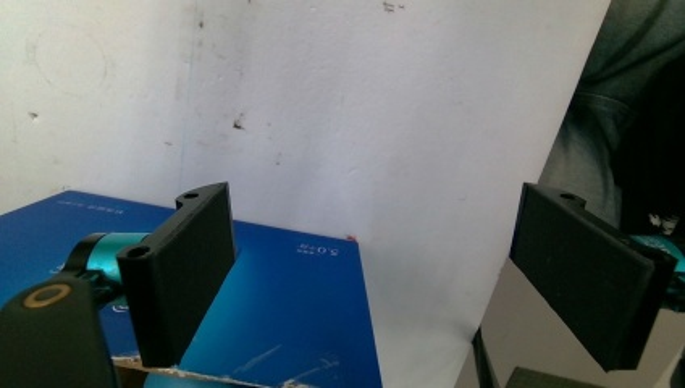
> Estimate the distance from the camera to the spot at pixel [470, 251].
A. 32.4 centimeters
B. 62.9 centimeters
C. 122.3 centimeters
A
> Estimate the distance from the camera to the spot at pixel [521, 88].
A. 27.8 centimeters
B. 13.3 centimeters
A
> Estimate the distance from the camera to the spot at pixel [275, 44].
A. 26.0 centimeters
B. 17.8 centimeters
A
